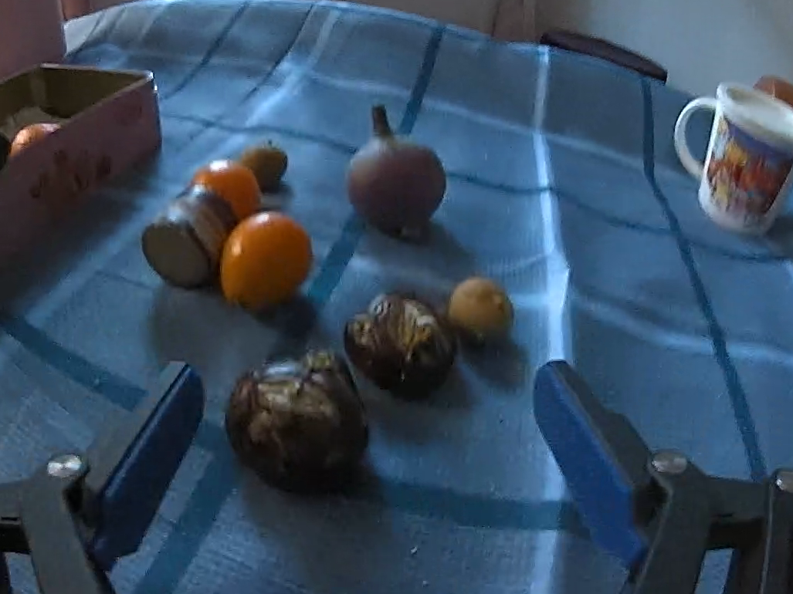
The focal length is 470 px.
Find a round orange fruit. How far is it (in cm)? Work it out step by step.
Position in the image: (266, 258)
Opposite edges: (249, 310), (282, 214)
Size in pixels = √((282 - 249)² + (310 - 214)²) = 102 px
Real size ≈ 4.0 cm
Distance from the camera = focal length × real size / size in pixels = 470 × 4.0 / 102 = 18.4 cm
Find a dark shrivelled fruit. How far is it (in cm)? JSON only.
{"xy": [296, 419], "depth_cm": 12.1}
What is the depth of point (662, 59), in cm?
190.9
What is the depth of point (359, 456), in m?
0.127
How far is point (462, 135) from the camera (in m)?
0.342
